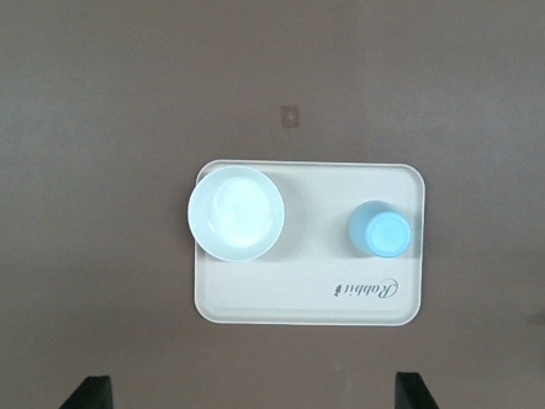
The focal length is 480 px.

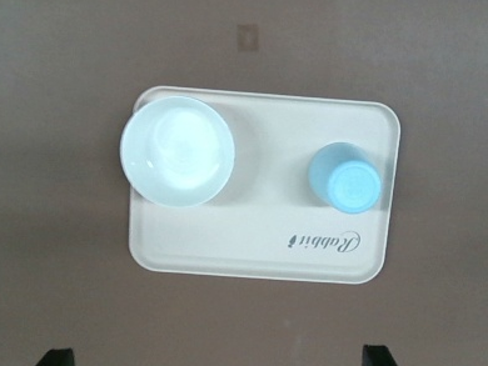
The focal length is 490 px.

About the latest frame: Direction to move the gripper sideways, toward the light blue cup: right.
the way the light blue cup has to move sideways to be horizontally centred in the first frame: left.
